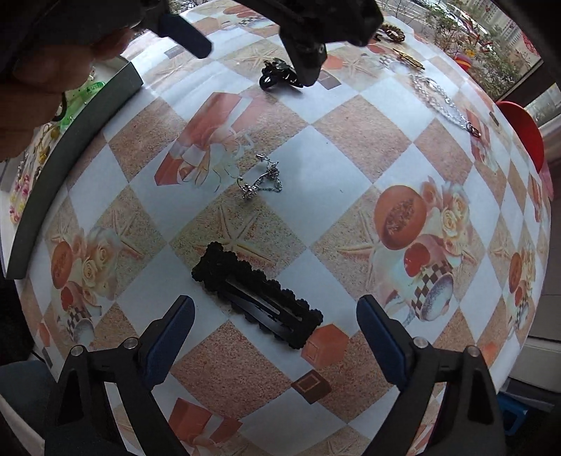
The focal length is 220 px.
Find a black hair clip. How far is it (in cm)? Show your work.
Pixel: (269, 306)
Opposite edges: (244, 314), (267, 279)
Size in pixels = sqrt((267 - 244)^2 + (314 - 279)^2) = 42 px
True size ≈ 2.5 cm
Distance = focal length * true size / size in pixels = 220 * 2.5 / 42 = 13.1 cm
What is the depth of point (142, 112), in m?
0.15
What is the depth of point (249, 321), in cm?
12.5
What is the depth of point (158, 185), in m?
0.14
